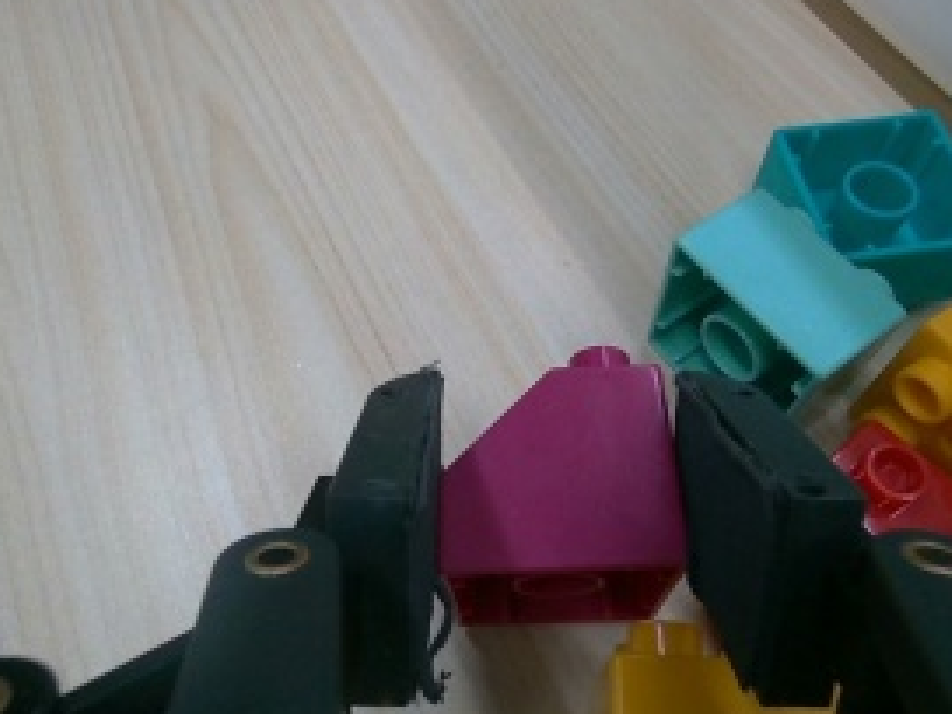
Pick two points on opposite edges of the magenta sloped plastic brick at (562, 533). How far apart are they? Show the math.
True size: about 3.4 cm
Endpoints: (557, 370), (566, 622)
Apparent size = sqrt((566 - 557)^2 + (622 - 370)^2) = 252 px
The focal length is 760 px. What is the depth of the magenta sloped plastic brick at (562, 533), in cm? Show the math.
Distance from the camera = focal length * true size / apparent size = 760 * 3.4 / 252 = 10.3 cm
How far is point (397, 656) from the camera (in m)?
0.075
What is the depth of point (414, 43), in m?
0.191
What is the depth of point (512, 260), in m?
0.158
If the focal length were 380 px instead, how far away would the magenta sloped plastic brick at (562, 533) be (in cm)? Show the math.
Distance from the camera = focal length * true size / apparent size = 380 * 3.4 / 252 = 5.1 cm
